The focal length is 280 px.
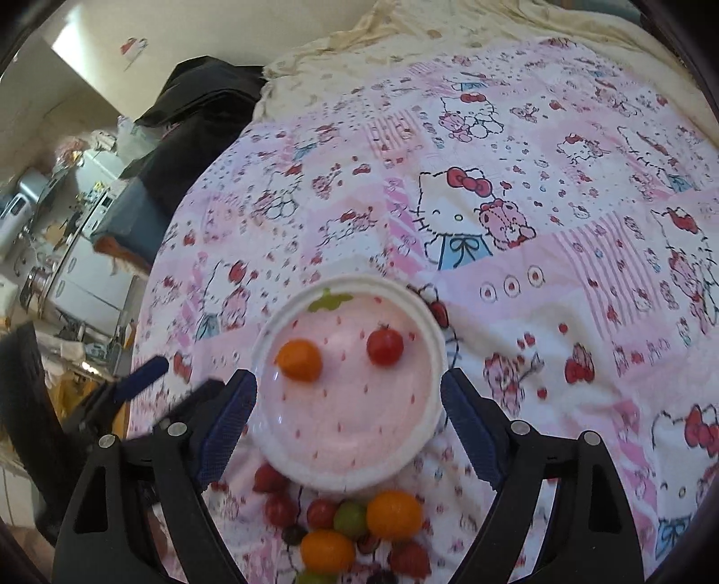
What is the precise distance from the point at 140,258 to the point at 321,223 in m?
0.41

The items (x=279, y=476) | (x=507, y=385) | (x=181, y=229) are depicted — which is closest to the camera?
(x=507, y=385)

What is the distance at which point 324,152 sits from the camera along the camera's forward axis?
420mm

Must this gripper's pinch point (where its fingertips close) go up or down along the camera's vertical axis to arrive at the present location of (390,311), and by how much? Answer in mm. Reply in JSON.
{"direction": "up", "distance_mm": 24}

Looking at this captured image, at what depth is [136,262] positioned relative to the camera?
45.6cm

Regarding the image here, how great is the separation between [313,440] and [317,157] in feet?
1.37

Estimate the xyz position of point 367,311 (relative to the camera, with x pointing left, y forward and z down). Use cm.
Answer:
(-1.9, 26.8, 1.2)

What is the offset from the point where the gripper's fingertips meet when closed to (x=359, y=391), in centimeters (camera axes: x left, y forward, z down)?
(-0.9, 11.2, 4.7)

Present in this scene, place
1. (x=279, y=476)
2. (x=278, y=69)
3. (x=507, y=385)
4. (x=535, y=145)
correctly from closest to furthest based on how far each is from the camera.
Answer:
(x=507, y=385), (x=279, y=476), (x=535, y=145), (x=278, y=69)

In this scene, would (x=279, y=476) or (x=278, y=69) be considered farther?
(x=278, y=69)

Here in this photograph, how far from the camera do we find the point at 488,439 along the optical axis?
67 millimetres

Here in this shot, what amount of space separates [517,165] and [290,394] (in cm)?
34.9

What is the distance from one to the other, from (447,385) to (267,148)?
64.1 cm

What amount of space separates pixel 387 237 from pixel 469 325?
125 millimetres

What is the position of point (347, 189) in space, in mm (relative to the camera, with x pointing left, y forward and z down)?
(1, 356, -148)

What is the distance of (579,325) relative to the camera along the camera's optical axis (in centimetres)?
15.4

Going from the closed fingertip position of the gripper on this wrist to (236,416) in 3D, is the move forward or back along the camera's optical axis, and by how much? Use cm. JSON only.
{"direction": "back", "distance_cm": 4.0}

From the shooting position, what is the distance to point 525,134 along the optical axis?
0.25 metres

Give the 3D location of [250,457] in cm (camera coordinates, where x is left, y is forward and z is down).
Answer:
(10.2, 24.3, 16.7)

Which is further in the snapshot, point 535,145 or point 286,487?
point 535,145

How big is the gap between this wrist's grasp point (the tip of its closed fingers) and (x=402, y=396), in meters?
0.11

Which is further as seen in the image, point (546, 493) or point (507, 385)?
point (507, 385)

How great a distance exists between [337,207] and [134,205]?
1.520 ft

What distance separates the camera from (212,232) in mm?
438

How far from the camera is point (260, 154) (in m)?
0.55

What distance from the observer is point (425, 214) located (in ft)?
0.90

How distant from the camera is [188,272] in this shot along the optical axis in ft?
1.32
